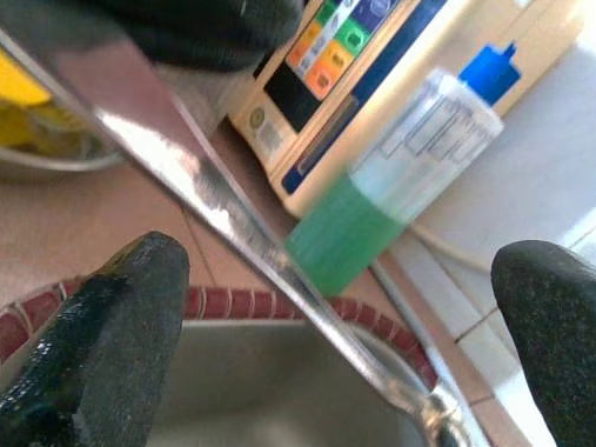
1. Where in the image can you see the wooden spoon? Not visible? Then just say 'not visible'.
not visible
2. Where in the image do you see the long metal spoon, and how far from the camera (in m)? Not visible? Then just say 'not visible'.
x=280, y=278, 0.093 metres
